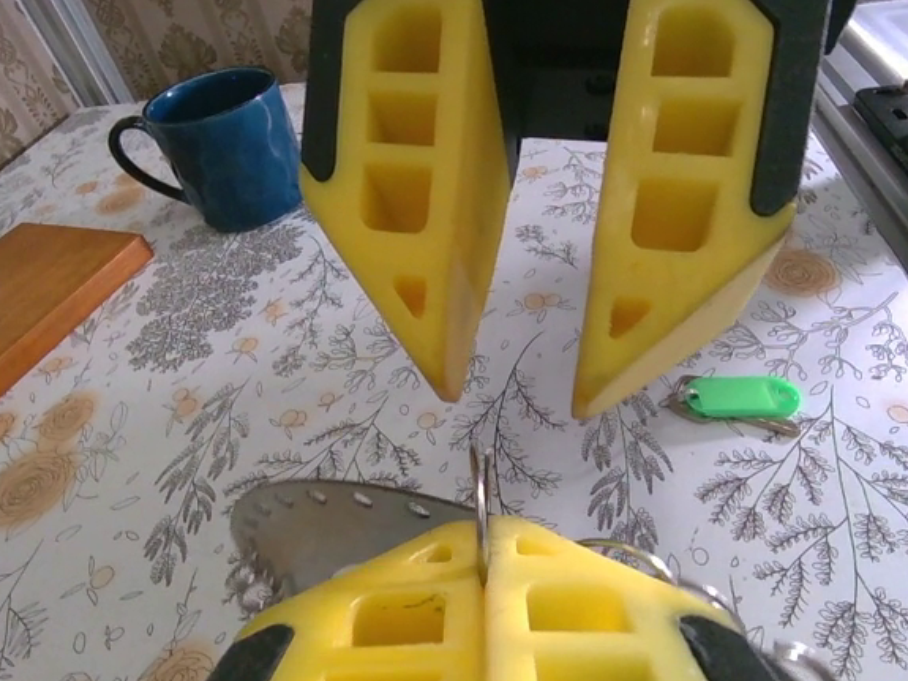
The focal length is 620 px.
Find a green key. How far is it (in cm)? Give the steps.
Location: (761, 395)
Edge pixels: (684, 397), (799, 397)
Apparent size = 799 − 684 = 115 px
True size ≈ 4.8 cm
Distance from the camera = focal length × true size / apparent size = 620 × 4.8 / 115 = 25.9 cm
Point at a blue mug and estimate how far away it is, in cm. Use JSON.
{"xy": [221, 127], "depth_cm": 37.7}
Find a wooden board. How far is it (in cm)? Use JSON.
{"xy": [35, 285], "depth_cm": 38.9}
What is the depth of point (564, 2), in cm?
11.6
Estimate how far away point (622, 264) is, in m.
0.084
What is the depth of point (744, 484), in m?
0.241
